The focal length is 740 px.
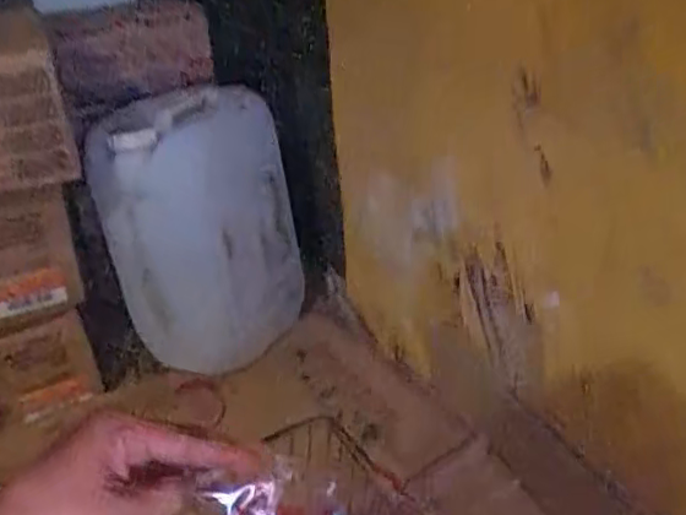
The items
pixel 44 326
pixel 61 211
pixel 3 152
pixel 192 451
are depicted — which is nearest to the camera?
pixel 192 451

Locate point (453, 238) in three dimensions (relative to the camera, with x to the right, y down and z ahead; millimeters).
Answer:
(170, -29, 1126)

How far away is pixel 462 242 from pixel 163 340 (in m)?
0.593

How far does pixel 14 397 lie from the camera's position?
1228 mm

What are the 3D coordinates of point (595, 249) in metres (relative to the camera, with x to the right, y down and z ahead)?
(0.364, -0.011, 1.045)

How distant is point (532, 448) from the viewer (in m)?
0.978

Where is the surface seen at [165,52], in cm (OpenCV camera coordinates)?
(-31.8, -36.9, 134.9)

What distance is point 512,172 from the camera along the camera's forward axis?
0.869 m

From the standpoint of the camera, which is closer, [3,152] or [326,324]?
[3,152]

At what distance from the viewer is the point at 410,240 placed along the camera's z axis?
4.045 feet

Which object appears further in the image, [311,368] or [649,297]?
[311,368]

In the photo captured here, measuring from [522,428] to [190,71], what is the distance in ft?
2.674

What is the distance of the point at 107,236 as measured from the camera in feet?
3.976

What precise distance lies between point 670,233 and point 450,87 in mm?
480

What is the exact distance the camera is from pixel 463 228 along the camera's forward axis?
1.093 meters

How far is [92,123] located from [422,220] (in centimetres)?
52.8

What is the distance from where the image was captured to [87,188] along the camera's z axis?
117.0 cm

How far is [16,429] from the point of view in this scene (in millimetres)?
1250

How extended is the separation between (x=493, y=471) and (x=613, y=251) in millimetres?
349

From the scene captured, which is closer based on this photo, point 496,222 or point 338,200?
point 496,222

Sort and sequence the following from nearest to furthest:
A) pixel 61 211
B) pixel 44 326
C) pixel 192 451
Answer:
1. pixel 192 451
2. pixel 61 211
3. pixel 44 326

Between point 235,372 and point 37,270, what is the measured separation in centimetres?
40.4

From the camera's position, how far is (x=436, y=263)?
49.24 inches
